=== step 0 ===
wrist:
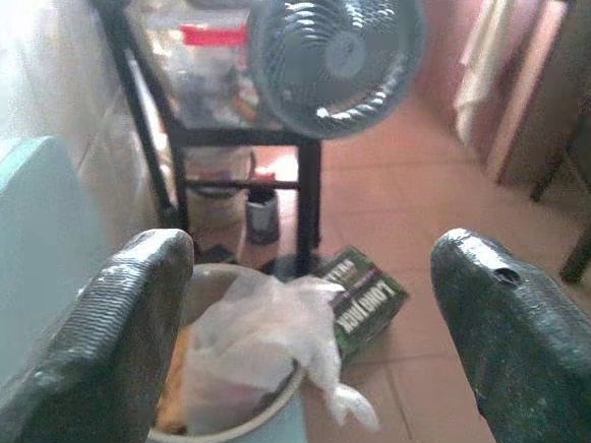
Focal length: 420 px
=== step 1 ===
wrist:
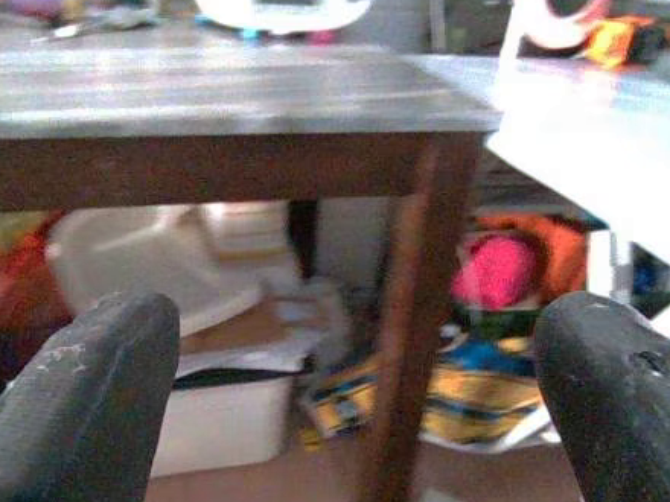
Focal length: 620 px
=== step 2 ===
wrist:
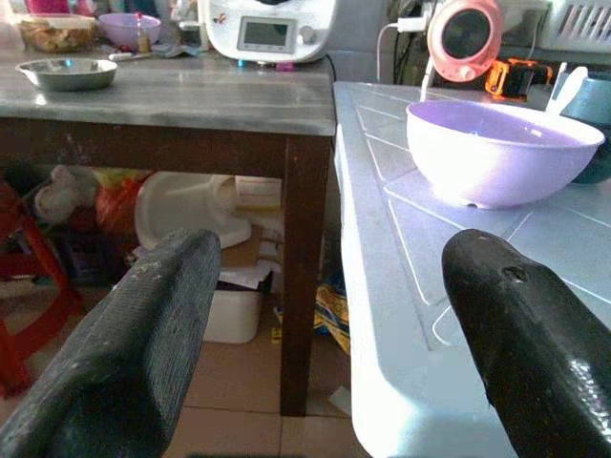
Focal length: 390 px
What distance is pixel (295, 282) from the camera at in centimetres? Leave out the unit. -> 69.2
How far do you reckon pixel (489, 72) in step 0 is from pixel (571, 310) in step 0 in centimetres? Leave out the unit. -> 158.0
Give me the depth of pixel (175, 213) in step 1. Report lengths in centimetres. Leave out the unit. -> 123.3
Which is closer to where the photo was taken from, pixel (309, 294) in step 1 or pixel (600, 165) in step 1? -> pixel (600, 165) in step 1
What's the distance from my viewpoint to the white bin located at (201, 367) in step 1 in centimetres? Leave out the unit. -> 96.1
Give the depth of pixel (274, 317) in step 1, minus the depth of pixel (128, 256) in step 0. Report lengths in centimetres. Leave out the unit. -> 99.5
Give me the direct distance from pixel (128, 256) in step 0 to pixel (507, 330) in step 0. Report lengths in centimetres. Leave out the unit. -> 6.9
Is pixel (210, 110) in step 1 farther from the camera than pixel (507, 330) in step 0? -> Yes.
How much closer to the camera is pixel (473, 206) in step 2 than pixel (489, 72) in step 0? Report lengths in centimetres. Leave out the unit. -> 111.6
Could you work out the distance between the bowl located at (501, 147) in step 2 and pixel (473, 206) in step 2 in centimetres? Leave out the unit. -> 6.8
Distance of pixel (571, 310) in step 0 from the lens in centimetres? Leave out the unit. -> 6.6
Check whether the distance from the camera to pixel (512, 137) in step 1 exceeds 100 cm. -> No.
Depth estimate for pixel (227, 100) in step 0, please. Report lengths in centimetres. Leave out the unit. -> 91.6
